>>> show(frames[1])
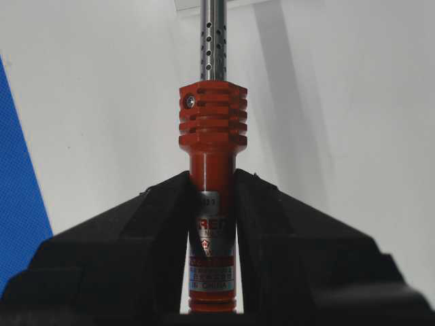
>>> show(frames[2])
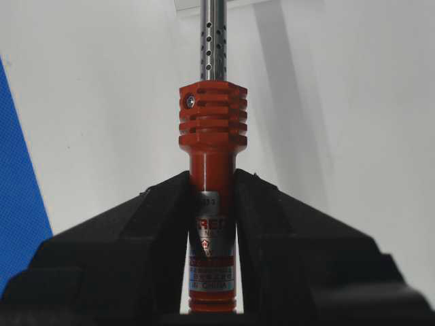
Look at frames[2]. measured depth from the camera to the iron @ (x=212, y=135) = 15 centimetres
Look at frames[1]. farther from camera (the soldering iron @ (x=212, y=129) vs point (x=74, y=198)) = Point (x=74, y=198)
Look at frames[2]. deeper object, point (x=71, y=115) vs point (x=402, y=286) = Point (x=71, y=115)
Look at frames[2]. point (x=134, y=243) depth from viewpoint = 8 centimetres
